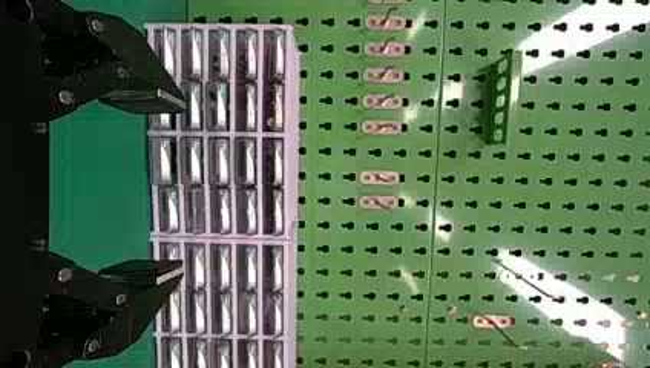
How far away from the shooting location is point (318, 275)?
73.8cm

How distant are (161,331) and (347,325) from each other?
0.39 m

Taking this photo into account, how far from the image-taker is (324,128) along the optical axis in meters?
0.72

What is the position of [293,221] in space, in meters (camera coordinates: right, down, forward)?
(-0.063, 0.066, 0.635)

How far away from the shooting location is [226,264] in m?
0.56

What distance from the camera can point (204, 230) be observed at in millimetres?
559

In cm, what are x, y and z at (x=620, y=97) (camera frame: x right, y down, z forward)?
(61.6, -18.8, 68.6)

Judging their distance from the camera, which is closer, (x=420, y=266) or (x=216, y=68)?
(x=216, y=68)

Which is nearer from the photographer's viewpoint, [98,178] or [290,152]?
[98,178]

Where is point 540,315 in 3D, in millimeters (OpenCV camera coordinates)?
(484, 290, 742)

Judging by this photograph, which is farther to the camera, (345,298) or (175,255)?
(345,298)

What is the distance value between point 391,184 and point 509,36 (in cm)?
39.3

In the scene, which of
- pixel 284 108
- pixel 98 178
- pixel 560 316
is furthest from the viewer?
pixel 560 316

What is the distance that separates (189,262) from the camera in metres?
0.56

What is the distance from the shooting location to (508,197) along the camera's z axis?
71.1 centimetres

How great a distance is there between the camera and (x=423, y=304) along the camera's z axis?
742mm

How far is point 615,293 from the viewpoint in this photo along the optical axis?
2.404 feet

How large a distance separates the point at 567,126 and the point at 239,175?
2.230 feet

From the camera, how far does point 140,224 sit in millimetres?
519

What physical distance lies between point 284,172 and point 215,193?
0.404 feet

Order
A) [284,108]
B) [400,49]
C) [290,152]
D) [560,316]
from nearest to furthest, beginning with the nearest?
1. [284,108]
2. [290,152]
3. [400,49]
4. [560,316]

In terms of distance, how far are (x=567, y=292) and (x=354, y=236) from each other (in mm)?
496

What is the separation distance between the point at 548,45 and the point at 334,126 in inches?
18.63
